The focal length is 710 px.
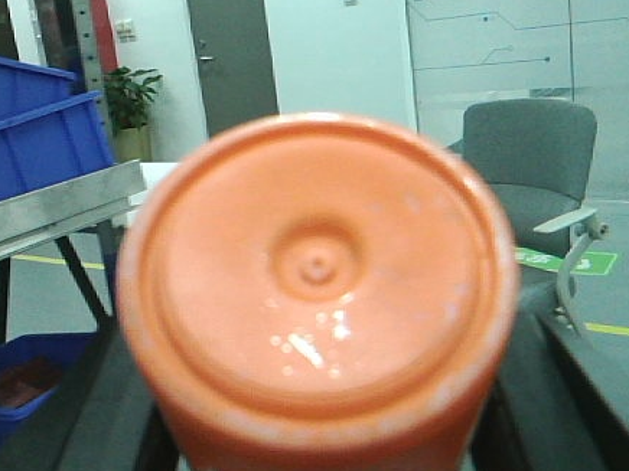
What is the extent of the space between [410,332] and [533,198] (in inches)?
79.15

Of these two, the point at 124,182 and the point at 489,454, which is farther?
the point at 124,182

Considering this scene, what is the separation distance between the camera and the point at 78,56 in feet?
4.787

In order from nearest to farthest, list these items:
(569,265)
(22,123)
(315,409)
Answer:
(315,409) < (22,123) < (569,265)

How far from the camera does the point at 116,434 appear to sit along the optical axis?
0.086 m

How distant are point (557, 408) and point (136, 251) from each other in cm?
5.3

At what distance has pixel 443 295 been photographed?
78 millimetres

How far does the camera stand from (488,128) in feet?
6.979

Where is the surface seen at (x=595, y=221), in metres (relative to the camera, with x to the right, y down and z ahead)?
(0.709, -0.038, 1.815)

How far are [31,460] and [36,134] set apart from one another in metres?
1.351

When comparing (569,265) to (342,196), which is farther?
(569,265)

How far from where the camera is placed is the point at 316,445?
2.85 inches

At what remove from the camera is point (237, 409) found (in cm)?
7.3

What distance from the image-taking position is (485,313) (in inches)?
3.03

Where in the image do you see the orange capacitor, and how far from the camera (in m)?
[318,291], 0.080 m

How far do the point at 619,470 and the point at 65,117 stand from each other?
1.407m

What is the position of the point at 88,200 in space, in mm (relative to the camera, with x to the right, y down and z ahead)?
(-466, -72, 1474)

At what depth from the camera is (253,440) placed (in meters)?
0.073
